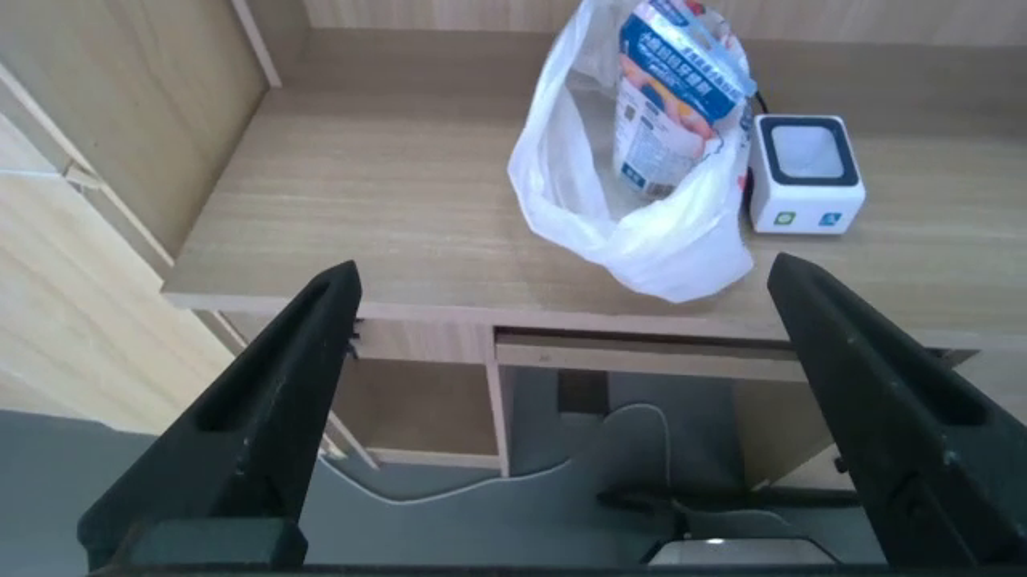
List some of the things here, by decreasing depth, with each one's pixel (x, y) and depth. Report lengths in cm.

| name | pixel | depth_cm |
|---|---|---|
| white square electronic device | [807, 180] | 50.6 |
| white plastic bag | [686, 246] | 43.8 |

